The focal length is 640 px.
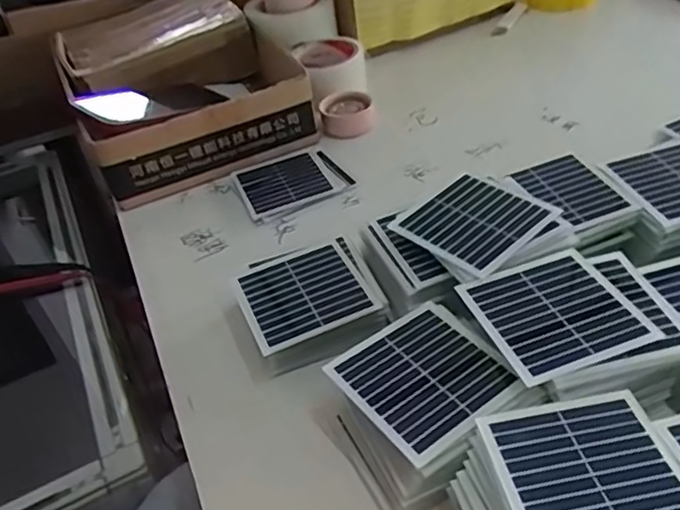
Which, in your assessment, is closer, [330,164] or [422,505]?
[422,505]

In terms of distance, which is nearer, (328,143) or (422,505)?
(422,505)

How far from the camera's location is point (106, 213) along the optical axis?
3.600 feet

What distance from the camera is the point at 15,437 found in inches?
42.08

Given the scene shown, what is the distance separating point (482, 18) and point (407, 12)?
16.9cm

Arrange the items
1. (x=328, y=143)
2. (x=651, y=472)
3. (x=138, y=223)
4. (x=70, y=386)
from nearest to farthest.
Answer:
(x=651, y=472) < (x=138, y=223) < (x=328, y=143) < (x=70, y=386)

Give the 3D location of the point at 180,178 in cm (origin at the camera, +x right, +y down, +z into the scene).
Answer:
(-16.1, -7.7, 64.2)

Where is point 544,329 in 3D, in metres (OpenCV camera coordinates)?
(0.139, 0.051, 0.434)

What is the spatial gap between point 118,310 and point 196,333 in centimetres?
31.0

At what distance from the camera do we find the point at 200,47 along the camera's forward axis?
793mm

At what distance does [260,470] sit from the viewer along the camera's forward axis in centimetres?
44.8

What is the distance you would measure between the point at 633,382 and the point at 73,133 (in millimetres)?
856

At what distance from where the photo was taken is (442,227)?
1.522 feet

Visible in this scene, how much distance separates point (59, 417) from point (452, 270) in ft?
2.861

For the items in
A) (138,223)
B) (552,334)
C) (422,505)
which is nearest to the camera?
(422,505)

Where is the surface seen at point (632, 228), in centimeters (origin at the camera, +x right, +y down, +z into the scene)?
(21.5, -1.9, 46.8)

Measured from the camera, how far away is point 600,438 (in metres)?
0.334

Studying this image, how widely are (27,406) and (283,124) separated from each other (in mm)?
704

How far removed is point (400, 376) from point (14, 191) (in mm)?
785

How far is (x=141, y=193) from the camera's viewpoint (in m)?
0.639

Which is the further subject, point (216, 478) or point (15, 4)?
point (15, 4)

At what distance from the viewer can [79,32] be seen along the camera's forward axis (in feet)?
3.291

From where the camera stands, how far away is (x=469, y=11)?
904mm
